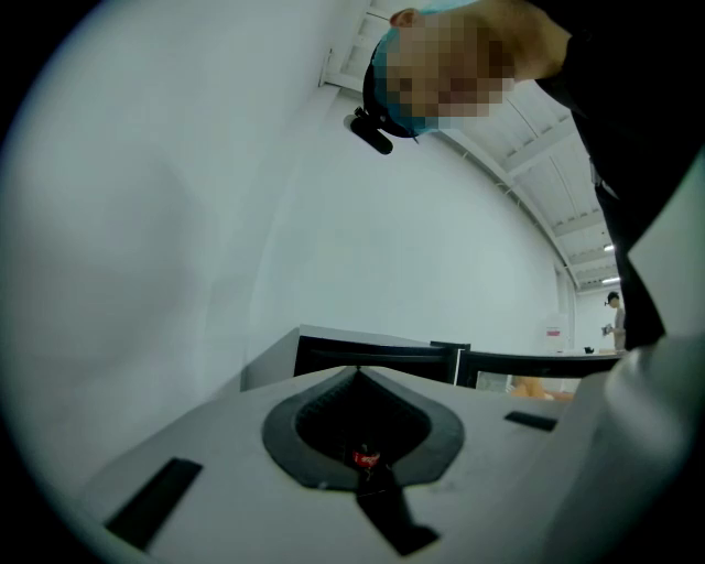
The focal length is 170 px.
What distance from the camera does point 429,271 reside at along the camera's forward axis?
0.820 m

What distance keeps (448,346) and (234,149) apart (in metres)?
1.073

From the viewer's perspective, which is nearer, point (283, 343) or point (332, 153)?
point (283, 343)

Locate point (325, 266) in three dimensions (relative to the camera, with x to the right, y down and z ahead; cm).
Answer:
(-10.7, -5.7, 63.3)

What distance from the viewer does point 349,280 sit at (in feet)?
2.161

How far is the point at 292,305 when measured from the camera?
562mm

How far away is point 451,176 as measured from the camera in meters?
1.116

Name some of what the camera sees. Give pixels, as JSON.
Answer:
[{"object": "white beamed ceiling", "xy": [551, 188]}]

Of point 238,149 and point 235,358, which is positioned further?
point 238,149

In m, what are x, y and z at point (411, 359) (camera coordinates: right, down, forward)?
(0.108, 0.146, 0.282)

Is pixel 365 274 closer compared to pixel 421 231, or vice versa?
pixel 365 274

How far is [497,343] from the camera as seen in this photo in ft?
3.181

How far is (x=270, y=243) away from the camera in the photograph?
568 millimetres

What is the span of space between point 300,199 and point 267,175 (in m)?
0.184

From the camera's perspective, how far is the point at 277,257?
570 mm

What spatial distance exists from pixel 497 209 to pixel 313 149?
6.014 ft

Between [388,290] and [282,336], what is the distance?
1.513ft

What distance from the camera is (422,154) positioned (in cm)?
104.4
